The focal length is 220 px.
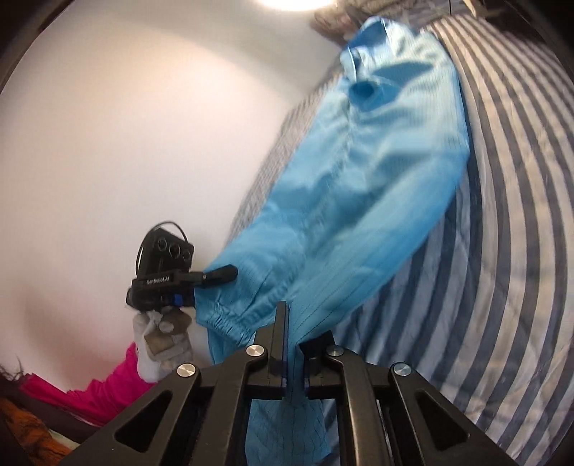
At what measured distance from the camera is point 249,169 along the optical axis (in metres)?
0.644

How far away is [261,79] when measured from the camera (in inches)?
24.62

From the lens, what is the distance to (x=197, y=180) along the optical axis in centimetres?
57.6

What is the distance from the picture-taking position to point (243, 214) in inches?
23.28

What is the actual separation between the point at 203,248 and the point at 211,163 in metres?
0.255

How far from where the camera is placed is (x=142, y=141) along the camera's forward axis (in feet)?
1.579

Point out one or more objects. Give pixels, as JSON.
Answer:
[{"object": "elastic cuff", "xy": [224, 323]}]

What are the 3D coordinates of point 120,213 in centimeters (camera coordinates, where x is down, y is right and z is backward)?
(-9.9, -47.9, -47.9)

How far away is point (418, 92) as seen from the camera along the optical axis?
0.202 m

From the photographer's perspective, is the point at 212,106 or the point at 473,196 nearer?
the point at 473,196

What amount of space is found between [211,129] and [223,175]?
0.523 ft

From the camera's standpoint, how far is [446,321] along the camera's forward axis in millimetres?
112

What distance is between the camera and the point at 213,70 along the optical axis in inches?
21.20

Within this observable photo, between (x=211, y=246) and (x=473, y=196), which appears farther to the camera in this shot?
(x=211, y=246)

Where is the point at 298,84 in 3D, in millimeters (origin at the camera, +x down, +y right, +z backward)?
(-654, 34, -694)

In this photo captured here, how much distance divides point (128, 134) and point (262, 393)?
0.724 m

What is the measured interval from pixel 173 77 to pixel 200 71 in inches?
3.79

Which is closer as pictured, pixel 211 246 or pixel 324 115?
pixel 324 115
